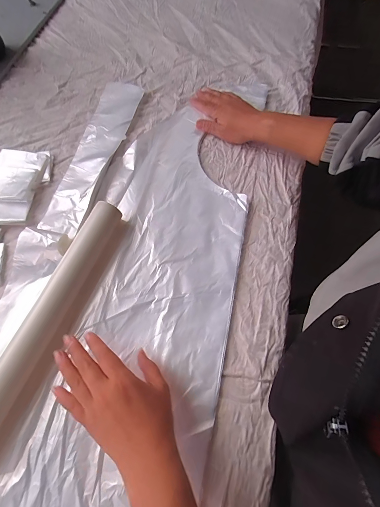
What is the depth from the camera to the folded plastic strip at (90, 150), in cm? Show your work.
Edges: (129, 83), (56, 233)
Actual size across the line of sight ~ 28.6 cm
Size in pixels = sqrt((129 - 56)**2 + (233 - 83)**2) = 167 px
Focal length ~ 270 px
Distance = focal length * actual size / size in pixels = 270 * 28.6 / 167 = 46.2 cm
